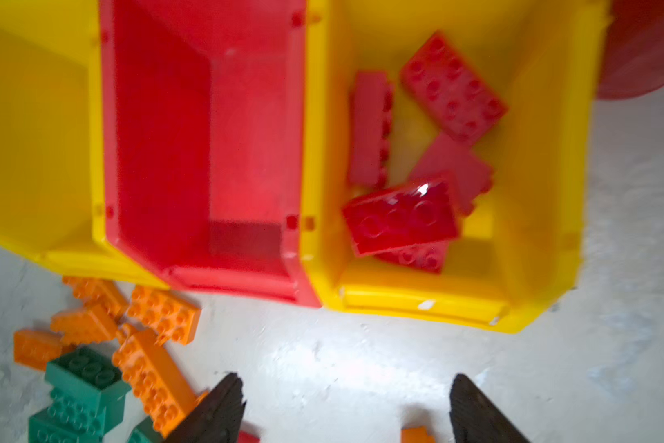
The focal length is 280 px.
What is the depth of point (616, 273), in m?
0.178
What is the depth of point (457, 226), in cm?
14.6
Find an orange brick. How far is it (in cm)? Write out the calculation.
Position in the image: (166, 313)
Opposite edges: (128, 308), (196, 327)
Span in pixels = √((196 - 128)² + (327 - 308)²) = 71 px
Real span ≈ 6.6 cm
Distance = focal length · real span / span in pixels = 280 · 6.6 / 71 = 26.0 cm
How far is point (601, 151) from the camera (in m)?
0.174
